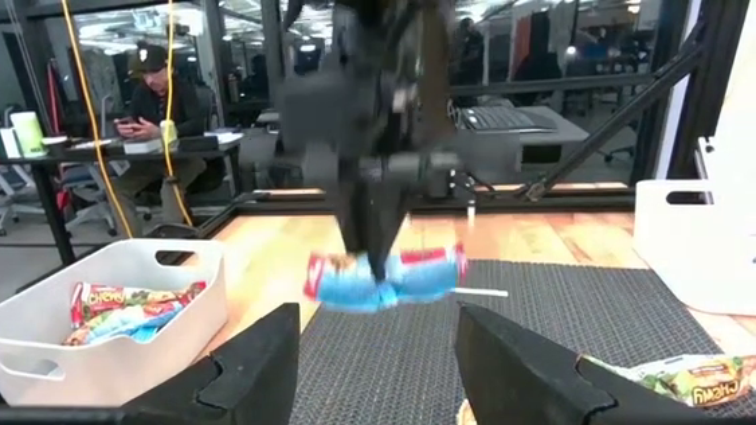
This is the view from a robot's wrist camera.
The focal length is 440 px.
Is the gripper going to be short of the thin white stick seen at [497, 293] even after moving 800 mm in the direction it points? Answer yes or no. No.
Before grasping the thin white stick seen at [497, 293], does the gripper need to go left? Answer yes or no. No.
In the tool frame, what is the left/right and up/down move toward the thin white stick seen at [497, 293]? 174 mm to the right; 158 mm down.
